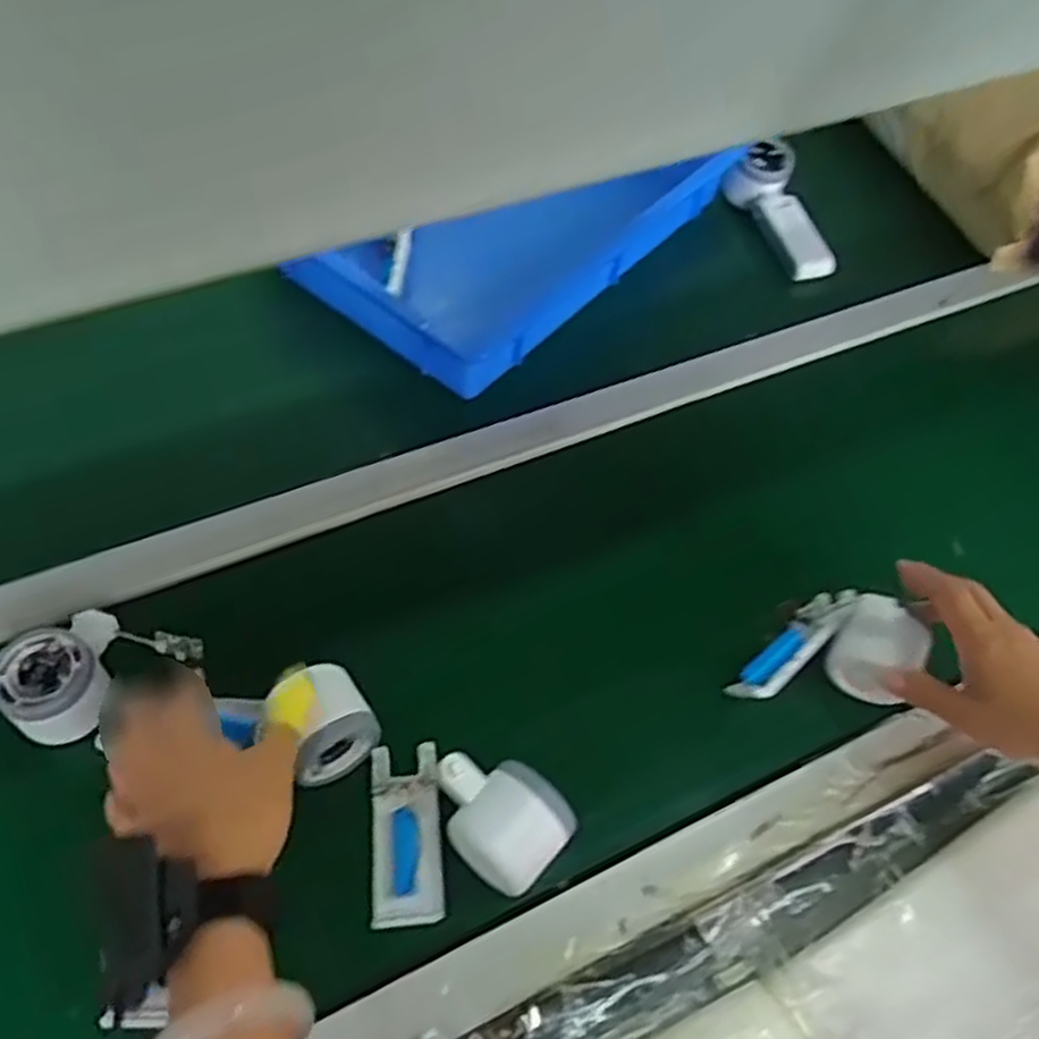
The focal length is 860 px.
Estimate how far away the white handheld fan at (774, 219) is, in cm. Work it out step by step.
Edge pixels: (749, 147), (802, 282)
Physical span ≈ 15.0 cm
Span in pixels = √((802 − 749)² + (282 − 147)²) = 145 px
Distance from the camera = focal length × physical span / span in pixels = 860 × 15.0 / 145 = 89.0 cm
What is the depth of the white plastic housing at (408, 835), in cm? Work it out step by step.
Edge pixels: (421, 743), (420, 925)
Physical span ≈ 11.1 cm
Span in pixels = √((421 − 420)² + (925 − 743)²) = 182 px
Distance from the camera = focal length × physical span / span in pixels = 860 × 11.1 / 182 = 52.5 cm
